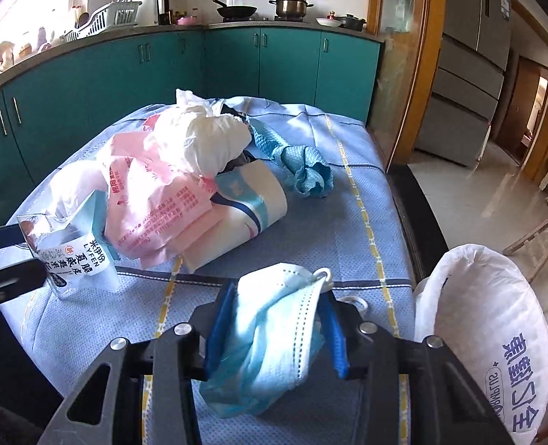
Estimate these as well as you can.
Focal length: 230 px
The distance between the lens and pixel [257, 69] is 1.416 metres.
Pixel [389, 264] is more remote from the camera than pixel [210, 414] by 0.080 metres.
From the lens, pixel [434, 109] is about 1.213 metres away.
